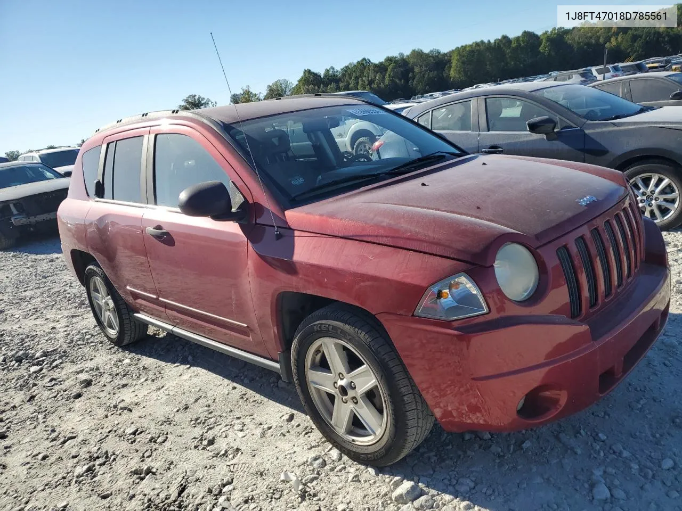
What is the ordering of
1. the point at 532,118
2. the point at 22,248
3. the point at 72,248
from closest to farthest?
the point at 72,248
the point at 532,118
the point at 22,248

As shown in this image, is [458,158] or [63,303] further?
[63,303]

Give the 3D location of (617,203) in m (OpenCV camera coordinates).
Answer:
(1.40, -0.27, 2.77)

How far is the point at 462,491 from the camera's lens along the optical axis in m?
2.49

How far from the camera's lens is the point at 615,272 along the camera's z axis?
255 centimetres

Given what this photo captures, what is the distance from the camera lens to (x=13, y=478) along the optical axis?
319 centimetres

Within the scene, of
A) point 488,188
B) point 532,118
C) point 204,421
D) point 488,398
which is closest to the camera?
point 488,398

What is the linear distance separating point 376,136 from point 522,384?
2.15 metres

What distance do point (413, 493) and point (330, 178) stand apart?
5.56 ft

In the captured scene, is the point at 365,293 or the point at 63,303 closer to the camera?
the point at 365,293

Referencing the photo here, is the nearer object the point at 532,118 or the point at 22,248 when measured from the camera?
the point at 532,118

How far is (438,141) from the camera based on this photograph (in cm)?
397

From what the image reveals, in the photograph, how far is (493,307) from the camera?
213 cm

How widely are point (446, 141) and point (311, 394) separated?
85.6 inches

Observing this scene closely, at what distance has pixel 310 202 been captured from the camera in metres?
2.86

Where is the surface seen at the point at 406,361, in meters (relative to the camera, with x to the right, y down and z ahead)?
(0.28, 0.45, 2.31)

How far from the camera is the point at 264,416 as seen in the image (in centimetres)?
337

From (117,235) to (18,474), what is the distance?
164 centimetres

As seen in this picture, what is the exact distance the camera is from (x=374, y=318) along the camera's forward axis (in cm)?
246

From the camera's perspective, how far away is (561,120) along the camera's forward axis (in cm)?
608

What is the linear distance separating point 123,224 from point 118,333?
1248 millimetres

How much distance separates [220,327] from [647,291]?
2.34 meters

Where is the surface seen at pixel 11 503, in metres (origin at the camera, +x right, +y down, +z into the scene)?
(-1.79, 1.35, 2.97)
